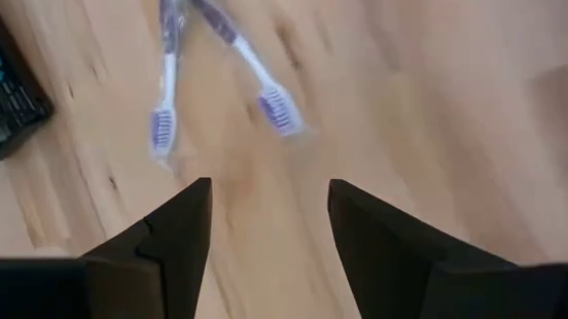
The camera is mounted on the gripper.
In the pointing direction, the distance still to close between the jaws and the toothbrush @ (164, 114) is 11.8 cm.
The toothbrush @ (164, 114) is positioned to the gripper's left.
